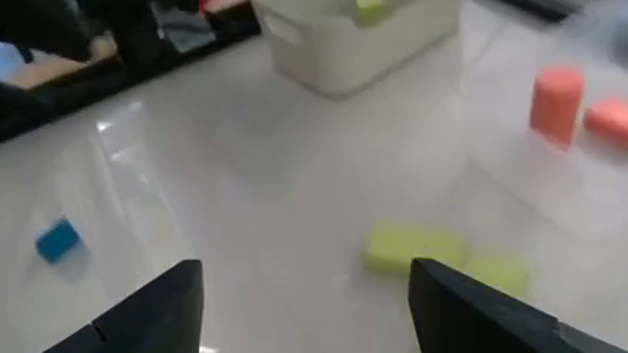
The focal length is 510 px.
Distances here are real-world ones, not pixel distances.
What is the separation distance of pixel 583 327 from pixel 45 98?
0.540 m

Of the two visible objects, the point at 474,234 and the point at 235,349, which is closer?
the point at 235,349

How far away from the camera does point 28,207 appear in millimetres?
447

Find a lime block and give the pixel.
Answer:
(445, 254)

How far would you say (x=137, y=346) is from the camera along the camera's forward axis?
6.5 cm

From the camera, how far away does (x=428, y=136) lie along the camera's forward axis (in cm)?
42.7

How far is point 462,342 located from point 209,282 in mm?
286

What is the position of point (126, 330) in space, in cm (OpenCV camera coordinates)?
(-2.7, 2.2, 6.9)

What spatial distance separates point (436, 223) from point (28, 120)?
17.69 inches

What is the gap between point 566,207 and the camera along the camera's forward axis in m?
0.328

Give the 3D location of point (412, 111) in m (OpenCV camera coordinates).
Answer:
(0.085, -0.057, 0.455)

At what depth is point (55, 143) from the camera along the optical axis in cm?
51.8

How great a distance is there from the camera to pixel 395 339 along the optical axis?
29.9 cm

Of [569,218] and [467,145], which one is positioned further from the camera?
[467,145]

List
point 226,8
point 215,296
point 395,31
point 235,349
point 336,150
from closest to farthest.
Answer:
point 235,349 → point 215,296 → point 336,150 → point 395,31 → point 226,8

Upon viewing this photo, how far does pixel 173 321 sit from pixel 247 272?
0.915ft

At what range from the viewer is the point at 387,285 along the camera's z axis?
1.078 feet

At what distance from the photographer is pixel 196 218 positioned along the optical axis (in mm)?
400

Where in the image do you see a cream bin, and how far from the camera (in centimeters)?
(367, 10), 53.8 centimeters
